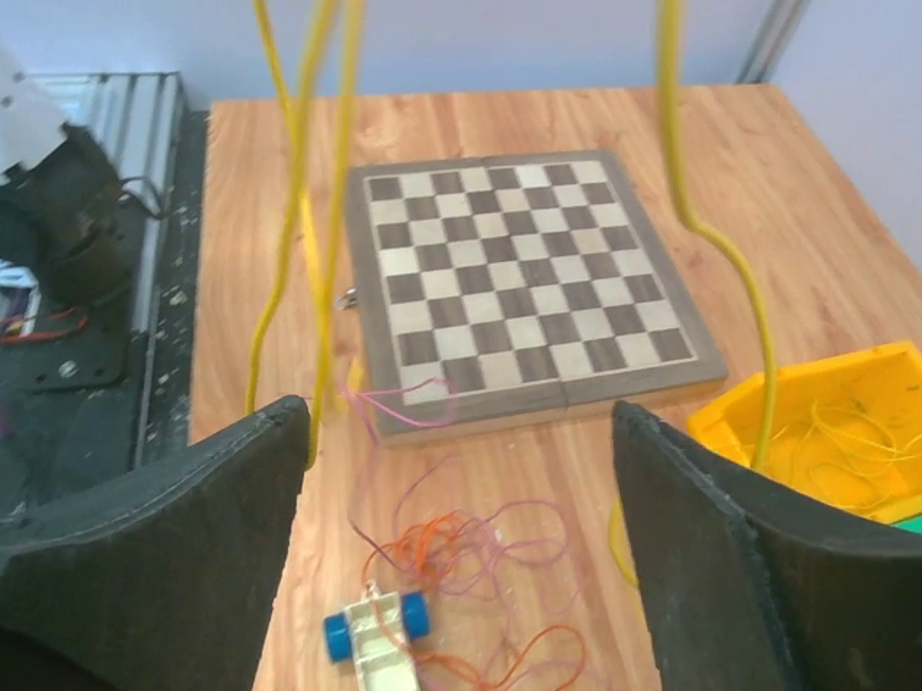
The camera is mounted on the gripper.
Is the checkerboard located at (527, 303) too wide to fit between the fingers when they open to 0.2 m?
yes
To drag the yellow bin located at (883, 452) across to the checkerboard located at (527, 303), does it go up or down in the image?
up
Direction check: does moving the checkerboard located at (527, 303) to the yellow bin located at (883, 452) mean going left or right in the image?
right
